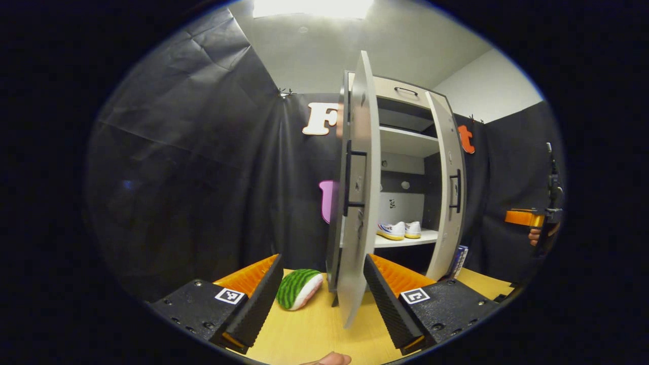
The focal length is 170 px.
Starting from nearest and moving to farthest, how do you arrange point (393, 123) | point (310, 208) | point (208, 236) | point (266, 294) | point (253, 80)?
point (266, 294), point (208, 236), point (253, 80), point (393, 123), point (310, 208)

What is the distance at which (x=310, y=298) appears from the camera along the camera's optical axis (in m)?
0.484

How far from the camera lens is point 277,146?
971 mm

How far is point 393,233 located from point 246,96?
2.871ft

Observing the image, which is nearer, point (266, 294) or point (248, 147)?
point (266, 294)

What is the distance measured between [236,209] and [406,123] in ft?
3.040

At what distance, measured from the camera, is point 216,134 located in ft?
1.404

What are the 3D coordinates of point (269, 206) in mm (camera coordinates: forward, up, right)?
(903, -145, -314)

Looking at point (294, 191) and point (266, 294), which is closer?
point (266, 294)

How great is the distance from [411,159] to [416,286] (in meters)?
0.828

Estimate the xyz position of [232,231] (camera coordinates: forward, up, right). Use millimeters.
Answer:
(541, -213, -357)

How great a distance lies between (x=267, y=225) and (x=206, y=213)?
0.504 meters

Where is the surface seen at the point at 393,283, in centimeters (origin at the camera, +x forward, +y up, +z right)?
(8.5, -7.8, 4.9)

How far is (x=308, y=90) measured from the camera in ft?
4.166

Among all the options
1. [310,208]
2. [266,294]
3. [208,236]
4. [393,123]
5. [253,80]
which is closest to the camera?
[266,294]

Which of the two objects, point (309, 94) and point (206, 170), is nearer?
point (206, 170)

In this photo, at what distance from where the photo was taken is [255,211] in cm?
77.0

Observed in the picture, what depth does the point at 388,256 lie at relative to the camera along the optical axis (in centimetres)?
69.4

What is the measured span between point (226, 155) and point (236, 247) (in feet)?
1.360

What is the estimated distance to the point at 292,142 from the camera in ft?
3.222

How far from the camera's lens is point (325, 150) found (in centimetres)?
96.2

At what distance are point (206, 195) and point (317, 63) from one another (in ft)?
6.179

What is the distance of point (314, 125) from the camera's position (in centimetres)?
98.9
